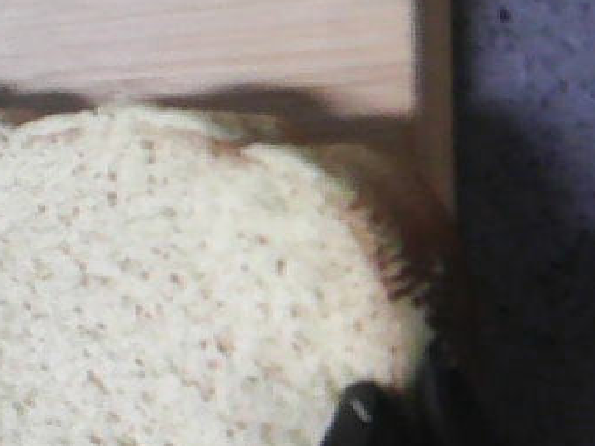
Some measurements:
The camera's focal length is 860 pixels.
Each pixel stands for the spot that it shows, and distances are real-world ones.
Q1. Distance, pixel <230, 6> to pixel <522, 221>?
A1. 7.0 cm

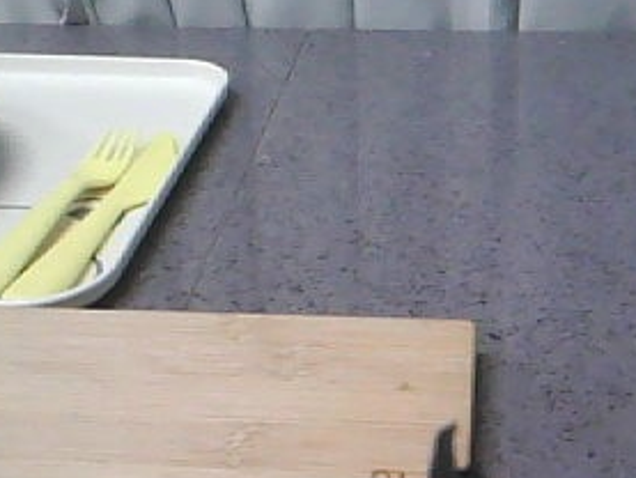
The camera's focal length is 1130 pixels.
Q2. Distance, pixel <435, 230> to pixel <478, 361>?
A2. 10.3 cm

